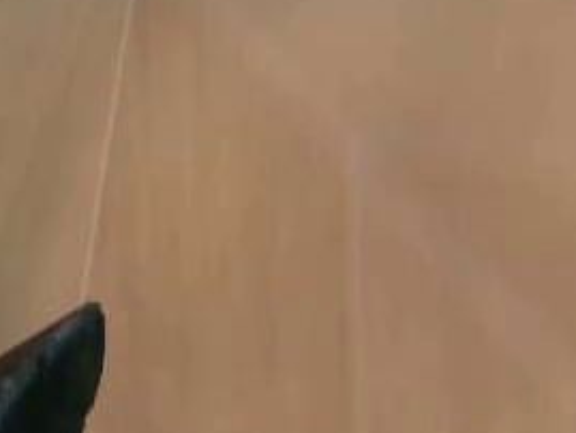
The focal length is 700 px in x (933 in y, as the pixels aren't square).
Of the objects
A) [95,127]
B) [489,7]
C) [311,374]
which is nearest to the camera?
[311,374]

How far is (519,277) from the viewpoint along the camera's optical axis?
1.424 ft

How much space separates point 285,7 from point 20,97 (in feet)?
0.649

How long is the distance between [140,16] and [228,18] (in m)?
0.064

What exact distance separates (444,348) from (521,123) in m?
0.168

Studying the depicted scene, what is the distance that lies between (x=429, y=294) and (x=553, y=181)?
0.411ft

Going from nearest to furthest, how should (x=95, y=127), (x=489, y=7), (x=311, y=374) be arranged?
(x=311, y=374) → (x=95, y=127) → (x=489, y=7)

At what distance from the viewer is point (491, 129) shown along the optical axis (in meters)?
0.500

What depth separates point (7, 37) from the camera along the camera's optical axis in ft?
1.670

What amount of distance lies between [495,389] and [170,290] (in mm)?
194

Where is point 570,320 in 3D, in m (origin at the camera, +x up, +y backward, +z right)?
(-0.048, -0.420, 0.175)

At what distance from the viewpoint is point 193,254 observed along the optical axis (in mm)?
425

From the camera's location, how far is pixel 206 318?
0.403 meters

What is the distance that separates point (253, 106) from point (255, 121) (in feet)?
0.038

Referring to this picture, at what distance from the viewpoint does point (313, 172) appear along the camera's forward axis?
466 mm

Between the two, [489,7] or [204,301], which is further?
[489,7]

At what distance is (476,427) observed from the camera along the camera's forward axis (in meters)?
0.379

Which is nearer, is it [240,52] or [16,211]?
[16,211]

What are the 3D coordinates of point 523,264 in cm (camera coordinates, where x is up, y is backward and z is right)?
(-2.3, -44.0, 15.1)

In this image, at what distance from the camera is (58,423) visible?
102mm

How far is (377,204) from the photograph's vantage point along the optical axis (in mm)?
456

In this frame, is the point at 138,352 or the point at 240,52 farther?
the point at 240,52

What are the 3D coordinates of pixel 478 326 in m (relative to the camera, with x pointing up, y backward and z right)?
(-0.050, -0.414, 0.115)
